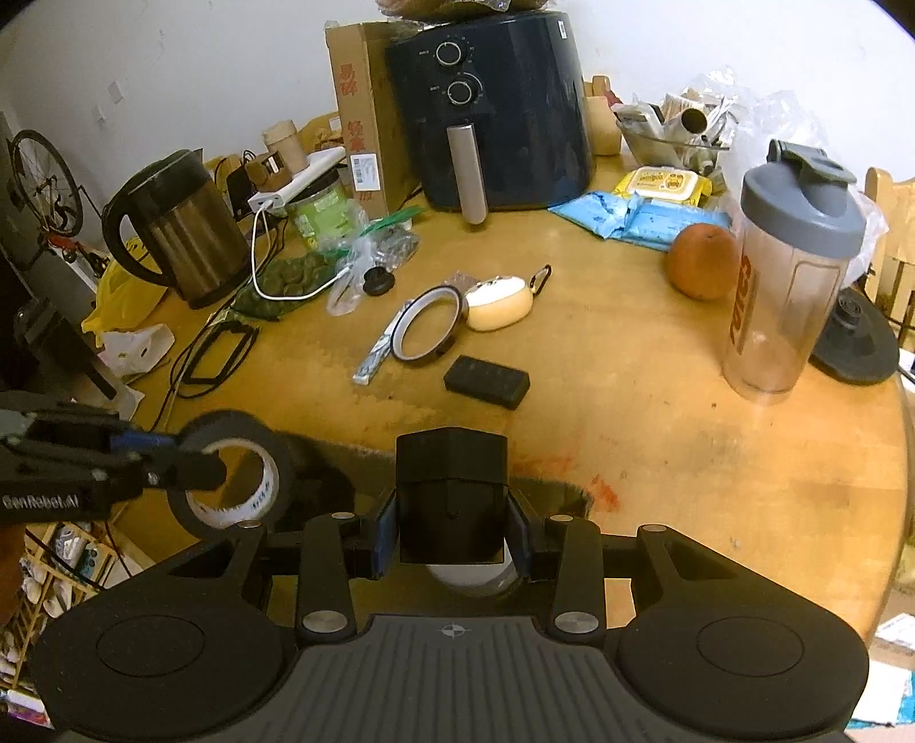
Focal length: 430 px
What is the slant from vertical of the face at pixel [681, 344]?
About 90°.

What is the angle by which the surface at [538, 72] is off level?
About 88°.

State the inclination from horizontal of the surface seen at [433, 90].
About 85°.

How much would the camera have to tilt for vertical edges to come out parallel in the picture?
About 45°.

